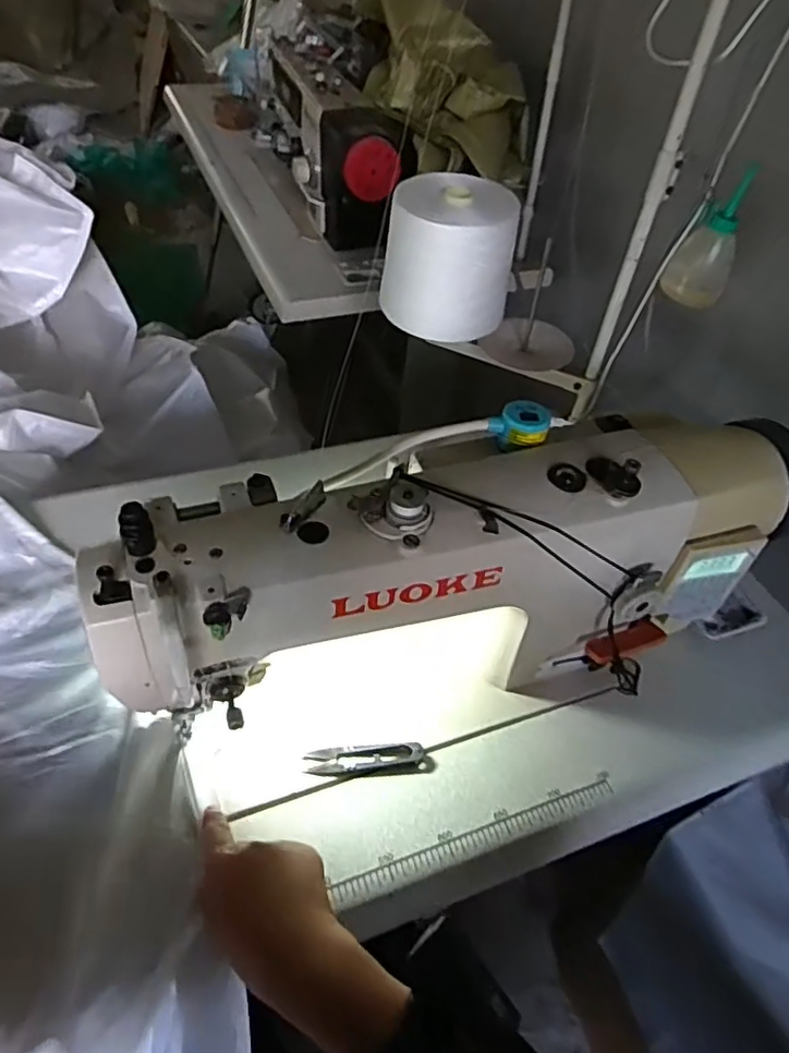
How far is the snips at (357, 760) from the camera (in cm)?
56.6
